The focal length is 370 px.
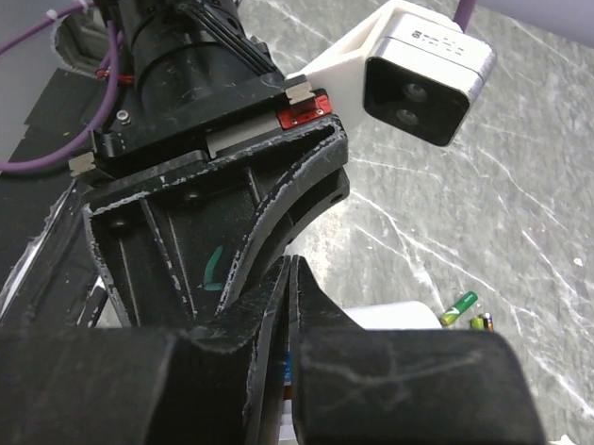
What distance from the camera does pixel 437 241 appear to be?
366 mm

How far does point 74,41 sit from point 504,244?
47.9cm

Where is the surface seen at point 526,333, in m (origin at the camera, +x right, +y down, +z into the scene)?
(0.222, 0.107, 0.351)

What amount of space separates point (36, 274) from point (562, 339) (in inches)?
18.76

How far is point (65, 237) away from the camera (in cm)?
30.8

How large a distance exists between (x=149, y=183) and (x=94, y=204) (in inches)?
0.83

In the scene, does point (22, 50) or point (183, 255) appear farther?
point (22, 50)

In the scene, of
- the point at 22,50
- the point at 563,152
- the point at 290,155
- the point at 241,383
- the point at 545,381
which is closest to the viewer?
the point at 545,381

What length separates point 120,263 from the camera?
13.9 centimetres

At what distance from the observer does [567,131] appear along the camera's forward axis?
44.5cm

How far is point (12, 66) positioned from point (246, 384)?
16.41 inches

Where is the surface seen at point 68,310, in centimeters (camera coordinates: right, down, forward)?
(-17.9, 6.9, 29.1)

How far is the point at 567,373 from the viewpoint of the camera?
13.59 inches

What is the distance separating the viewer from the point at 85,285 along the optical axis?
300mm

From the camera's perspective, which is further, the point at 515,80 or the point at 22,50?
the point at 515,80

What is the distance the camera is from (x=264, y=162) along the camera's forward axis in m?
0.14

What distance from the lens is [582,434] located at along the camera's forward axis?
0.33m
